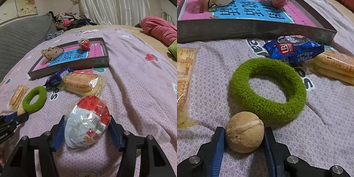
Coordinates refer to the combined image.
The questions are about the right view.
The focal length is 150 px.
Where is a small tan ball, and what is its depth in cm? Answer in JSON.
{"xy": [244, 135], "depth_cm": 10.4}
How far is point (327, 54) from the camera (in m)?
0.176
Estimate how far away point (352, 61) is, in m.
0.171
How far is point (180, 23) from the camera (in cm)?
18.3
